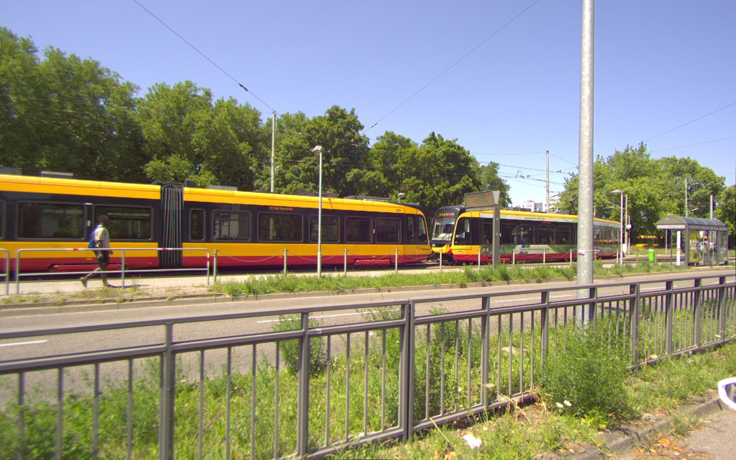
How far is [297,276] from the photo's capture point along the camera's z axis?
11260mm

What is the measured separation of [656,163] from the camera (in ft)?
249

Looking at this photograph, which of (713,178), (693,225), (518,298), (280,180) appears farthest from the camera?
(713,178)

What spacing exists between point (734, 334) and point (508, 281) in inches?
365

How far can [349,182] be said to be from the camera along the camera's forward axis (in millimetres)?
45079

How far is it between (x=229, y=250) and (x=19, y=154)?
41773mm

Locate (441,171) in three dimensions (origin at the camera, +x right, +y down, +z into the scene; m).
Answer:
(10.93, -9.09, 58.01)

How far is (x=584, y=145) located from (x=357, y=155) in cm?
4006

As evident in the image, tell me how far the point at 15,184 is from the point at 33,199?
61 centimetres

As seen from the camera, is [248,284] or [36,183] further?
[36,183]

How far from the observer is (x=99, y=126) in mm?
49734

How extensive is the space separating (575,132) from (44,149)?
170ft

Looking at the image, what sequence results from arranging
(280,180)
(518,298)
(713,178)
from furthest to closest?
(713,178) → (280,180) → (518,298)

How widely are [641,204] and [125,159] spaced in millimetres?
85770

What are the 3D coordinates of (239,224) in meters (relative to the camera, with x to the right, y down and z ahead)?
(-6.30, -0.39, 18.05)

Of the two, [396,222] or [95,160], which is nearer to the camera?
[396,222]

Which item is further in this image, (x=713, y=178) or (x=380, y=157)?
(x=713, y=178)

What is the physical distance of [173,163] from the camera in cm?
5181

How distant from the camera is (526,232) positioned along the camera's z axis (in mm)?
28302

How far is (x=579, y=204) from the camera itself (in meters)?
4.44

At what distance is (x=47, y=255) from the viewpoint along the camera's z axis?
1279 cm

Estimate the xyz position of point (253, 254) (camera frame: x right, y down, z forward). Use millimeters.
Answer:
(-5029, 894, 16130)

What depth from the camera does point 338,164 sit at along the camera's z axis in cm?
4855
